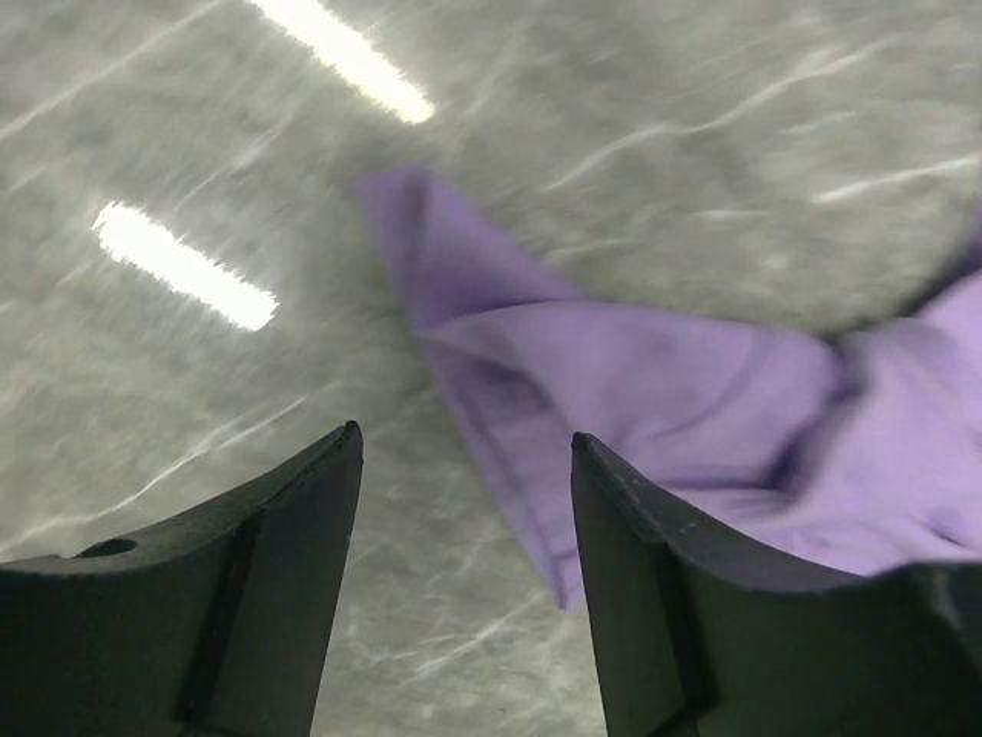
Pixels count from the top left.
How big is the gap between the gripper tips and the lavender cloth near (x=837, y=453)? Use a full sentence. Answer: The straight-line distance between the gripper tips and the lavender cloth near (x=837, y=453) is 12.2 cm.
